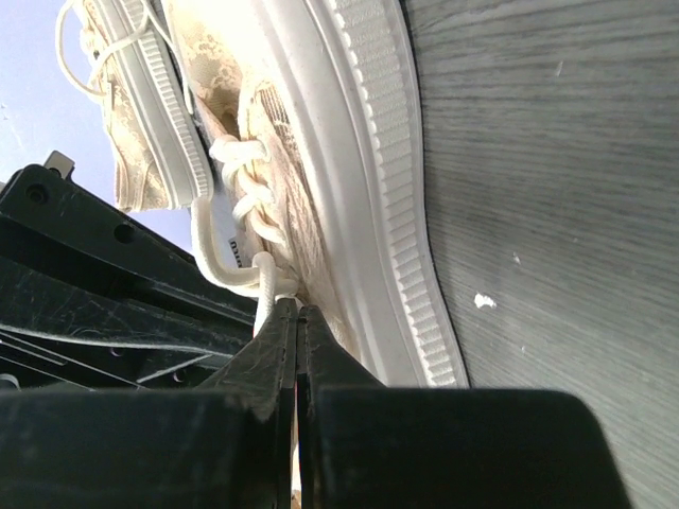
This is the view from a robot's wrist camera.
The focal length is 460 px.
The estimated depth of the spot at (624,463) from the camera is 14 centimetres.
The spot at (560,298) appears at a camera distance of 13 centimetres.
The distance between the lens and the spot at (466,407) is 3 centimetres.
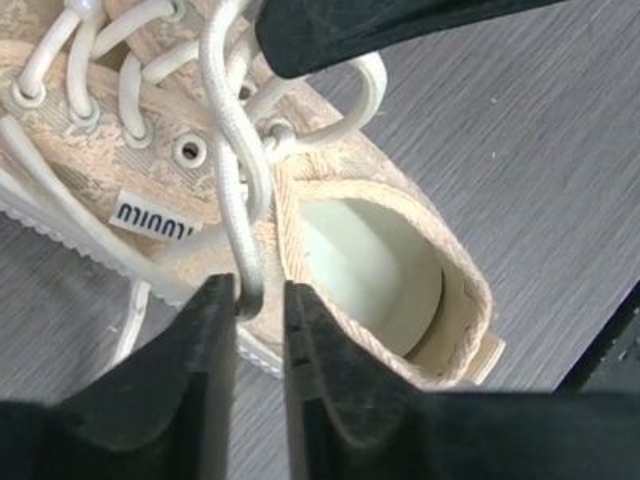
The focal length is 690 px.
The estimated depth of the spot at (479,162) from the camera is 31 centimetres.
The spot at (597,111) appears at a camera distance of 33 centimetres.
The distance between the lens and the spot at (66,247) is 24 centimetres.
